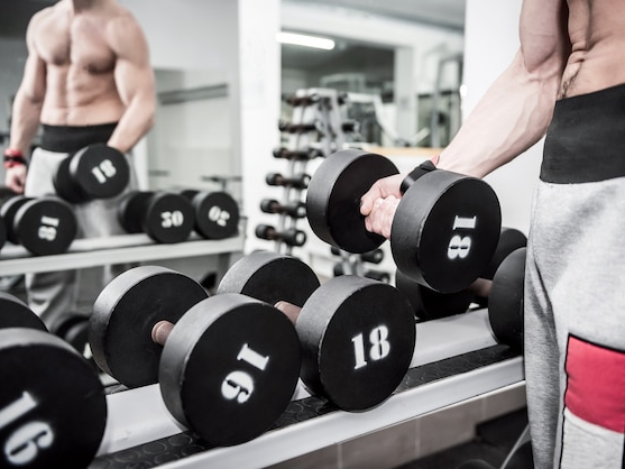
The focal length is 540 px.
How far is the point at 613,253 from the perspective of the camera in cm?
63

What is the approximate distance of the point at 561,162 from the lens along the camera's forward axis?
0.70m

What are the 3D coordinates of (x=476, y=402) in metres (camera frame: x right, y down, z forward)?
(0.51, 0.53, 1.70)

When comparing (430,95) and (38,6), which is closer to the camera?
(38,6)

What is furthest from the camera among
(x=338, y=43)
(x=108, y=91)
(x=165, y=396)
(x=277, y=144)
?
(x=338, y=43)

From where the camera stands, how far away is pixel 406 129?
22.7 ft

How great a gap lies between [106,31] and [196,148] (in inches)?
54.9

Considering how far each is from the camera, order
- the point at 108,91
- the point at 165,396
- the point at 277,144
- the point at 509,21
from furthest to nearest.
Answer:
the point at 277,144 > the point at 108,91 > the point at 509,21 > the point at 165,396

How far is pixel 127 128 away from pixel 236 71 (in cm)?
156

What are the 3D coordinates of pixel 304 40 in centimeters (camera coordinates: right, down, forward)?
(-9, -212, 593)

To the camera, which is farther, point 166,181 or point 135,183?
point 166,181

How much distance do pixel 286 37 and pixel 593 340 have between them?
5601 mm

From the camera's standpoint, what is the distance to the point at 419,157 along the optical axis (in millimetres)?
2486

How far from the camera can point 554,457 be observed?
2.35ft

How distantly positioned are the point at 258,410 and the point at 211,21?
10.7ft

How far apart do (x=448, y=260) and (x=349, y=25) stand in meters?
6.01

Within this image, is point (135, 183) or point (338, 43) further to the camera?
point (338, 43)

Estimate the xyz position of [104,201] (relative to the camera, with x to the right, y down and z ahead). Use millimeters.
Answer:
(-888, -142, 2290)

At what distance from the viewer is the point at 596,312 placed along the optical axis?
63cm

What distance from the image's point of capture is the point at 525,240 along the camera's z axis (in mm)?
1243

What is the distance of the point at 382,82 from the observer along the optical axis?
746cm

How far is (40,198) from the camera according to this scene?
6.65ft

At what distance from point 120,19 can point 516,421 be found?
7.33 feet
